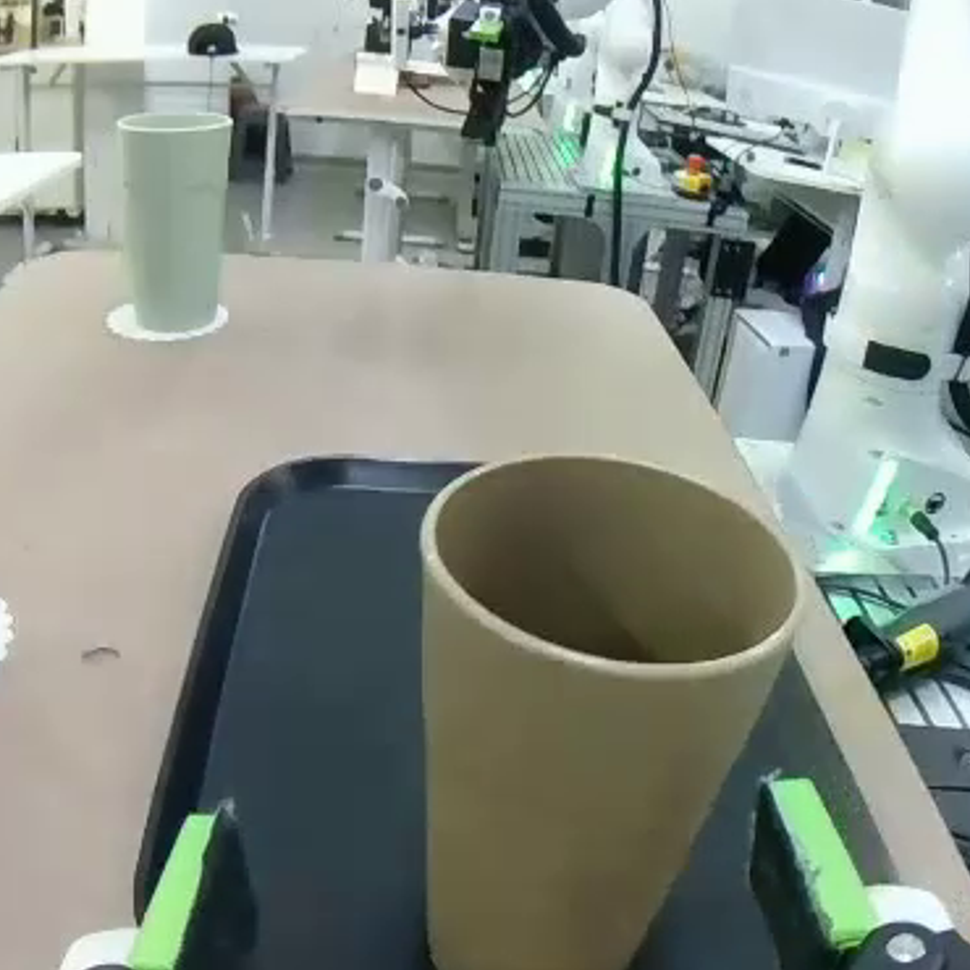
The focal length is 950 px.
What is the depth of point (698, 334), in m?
2.752
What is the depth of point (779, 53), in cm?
215.6
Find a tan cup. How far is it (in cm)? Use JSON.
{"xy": [612, 604], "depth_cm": 25.8}
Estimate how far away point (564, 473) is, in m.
0.246
